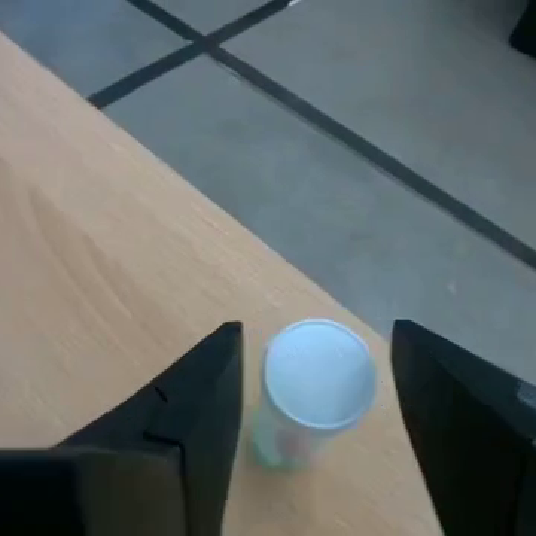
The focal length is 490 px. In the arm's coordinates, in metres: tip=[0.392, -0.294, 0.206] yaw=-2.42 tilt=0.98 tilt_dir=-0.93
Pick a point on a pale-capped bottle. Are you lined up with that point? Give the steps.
Pale-capped bottle: pixel (316, 377)
Going straight down, the gripper lands at: (327, 350)
Error right in the image: about -0.002 m
Error up in the image: about -0.007 m
Image right, in the arm's axes = (cos(yaw), sin(yaw)) = (cos(-2.42), sin(-2.42)) = (-0.751, -0.661)
Image up, in the arm's axes = (-sin(yaw), cos(yaw)) = (0.661, -0.751)
Move = error right * image right + error up * image up = -0.002 * (-0.751, -0.661) + (-0.007) * (0.661, -0.751) = (-0.003, 0.007) m
New position = tip + move = (0.392, -0.294) + (-0.003, 0.007) = (0.389, -0.287) m
Length of the move = sqrt((-0.003)^2 + 0.007^2) = 0.008 m
Lined up (within 0.02 m)? 0.008 < 0.02, so yes
